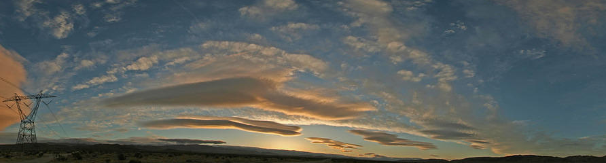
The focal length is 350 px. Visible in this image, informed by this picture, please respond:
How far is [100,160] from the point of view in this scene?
5100 cm

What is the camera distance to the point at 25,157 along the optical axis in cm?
6768

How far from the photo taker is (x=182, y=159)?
64555 millimetres

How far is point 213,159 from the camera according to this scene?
75.1 m

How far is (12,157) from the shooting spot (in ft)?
222

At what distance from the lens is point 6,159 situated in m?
57.1

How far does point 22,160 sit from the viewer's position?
56.1 meters
